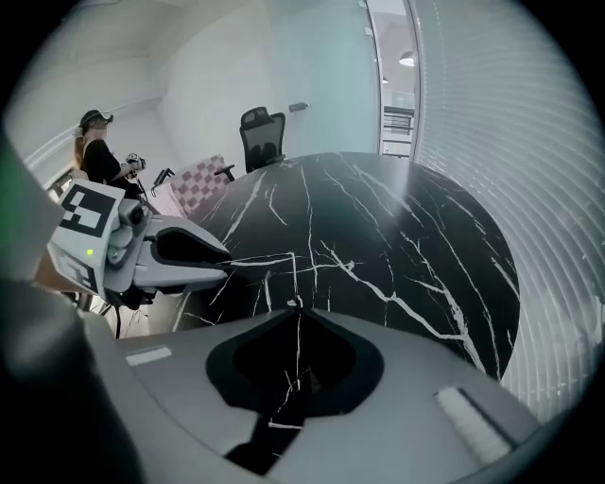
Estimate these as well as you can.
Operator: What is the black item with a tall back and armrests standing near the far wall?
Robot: An office chair
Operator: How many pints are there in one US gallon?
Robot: There are 8 pints in one US gallon.
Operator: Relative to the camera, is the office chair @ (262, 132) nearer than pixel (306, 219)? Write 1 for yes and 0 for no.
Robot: 0
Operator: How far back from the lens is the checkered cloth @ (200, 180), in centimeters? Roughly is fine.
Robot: Its depth is about 111 centimeters.
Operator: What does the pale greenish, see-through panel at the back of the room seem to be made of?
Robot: It seems to be made of glass.
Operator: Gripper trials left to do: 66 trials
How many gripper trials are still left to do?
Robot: 66 trials
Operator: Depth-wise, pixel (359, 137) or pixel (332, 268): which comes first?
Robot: Should be pixel (332, 268).
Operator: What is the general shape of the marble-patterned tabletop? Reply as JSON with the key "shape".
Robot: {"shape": "round"}
